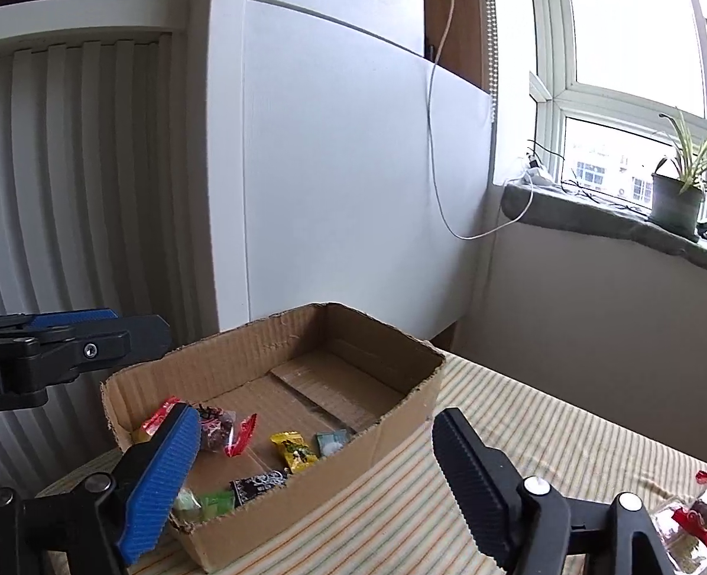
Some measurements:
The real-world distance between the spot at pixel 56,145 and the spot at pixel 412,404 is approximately 42 cm.
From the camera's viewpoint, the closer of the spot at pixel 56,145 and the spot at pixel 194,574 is the spot at pixel 194,574.
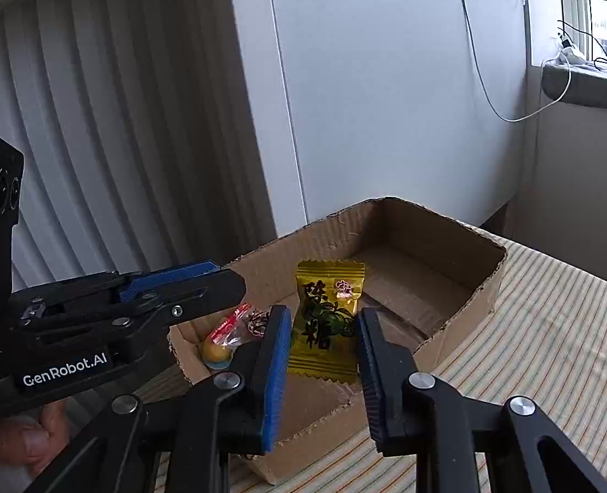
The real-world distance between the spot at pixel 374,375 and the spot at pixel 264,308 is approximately 25 cm.
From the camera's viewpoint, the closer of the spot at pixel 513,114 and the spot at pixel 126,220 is the spot at pixel 126,220.
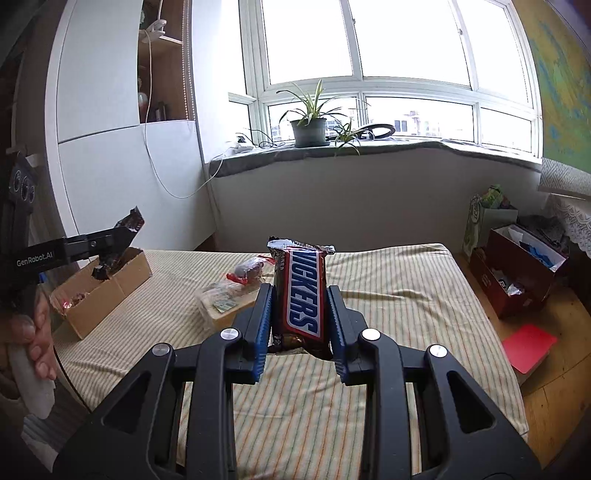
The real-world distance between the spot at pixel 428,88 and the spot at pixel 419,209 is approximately 106 cm.
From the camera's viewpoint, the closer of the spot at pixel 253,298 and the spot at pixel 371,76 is the spot at pixel 253,298.
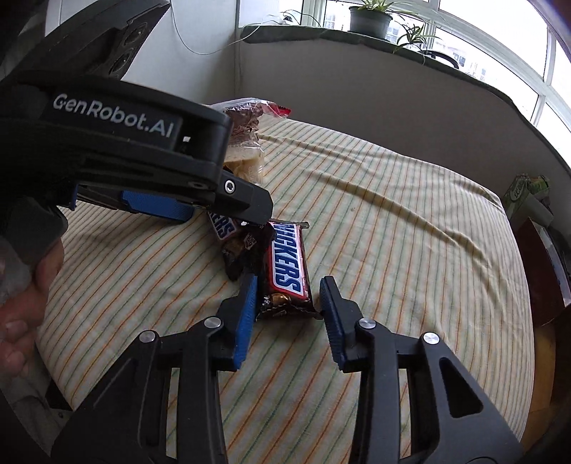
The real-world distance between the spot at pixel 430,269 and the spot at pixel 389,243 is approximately 4 cm.
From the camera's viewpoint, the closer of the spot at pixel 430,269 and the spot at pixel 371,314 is the spot at pixel 371,314.
